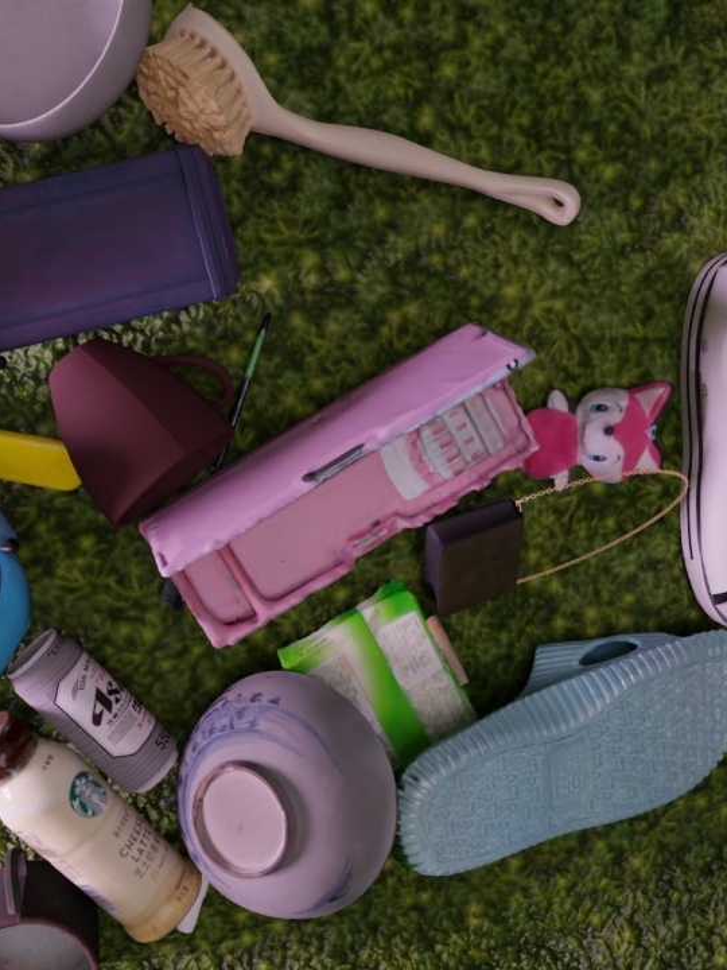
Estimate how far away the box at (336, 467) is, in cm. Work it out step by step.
Edge pixels: (169, 581), (534, 353)
Physical size ≈ 24.0 cm
Apparent size = √((534 - 169)² + (581 - 353)²) = 430 px
Focal length ≈ 1240 px
Distance = focal length × physical size / apparent size = 1240 × 24.0 / 430 = 69.2 cm
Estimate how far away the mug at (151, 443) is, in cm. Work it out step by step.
Edge pixels: (116, 343), (116, 526)
Physical size ≈ 10.3 cm
Apparent size = 526 - 343 = 183 px
Distance = focal length × physical size / apparent size = 1240 × 10.3 / 183 = 69.8 cm
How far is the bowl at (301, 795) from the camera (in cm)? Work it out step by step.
Edge pixels: (284, 670), (284, 918)
Physical size ≈ 14.4 cm
Apparent size = 918 - 670 = 248 px
Distance = focal length × physical size / apparent size = 1240 × 14.4 / 248 = 72.0 cm
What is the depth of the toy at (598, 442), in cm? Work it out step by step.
Edge pixels: (523, 464), (660, 453)
Physical size ≈ 8.5 cm
Apparent size = √((660 - 523)² + (464 - 453)²) = 137 px
Distance = focal length × physical size / apparent size = 1240 × 8.5 / 137 = 76.9 cm
